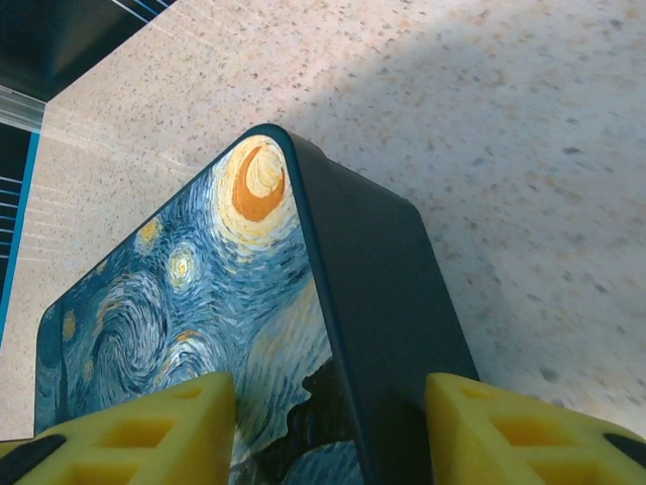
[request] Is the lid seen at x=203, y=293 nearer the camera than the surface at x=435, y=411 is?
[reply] no
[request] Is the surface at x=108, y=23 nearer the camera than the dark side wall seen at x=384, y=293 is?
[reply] no
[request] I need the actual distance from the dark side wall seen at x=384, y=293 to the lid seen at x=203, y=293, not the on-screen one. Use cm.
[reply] 5.0 centimetres
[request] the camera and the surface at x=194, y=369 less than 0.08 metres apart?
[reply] no
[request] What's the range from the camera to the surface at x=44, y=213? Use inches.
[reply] 18.1 inches
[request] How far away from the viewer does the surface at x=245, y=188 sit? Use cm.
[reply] 10.6 centimetres
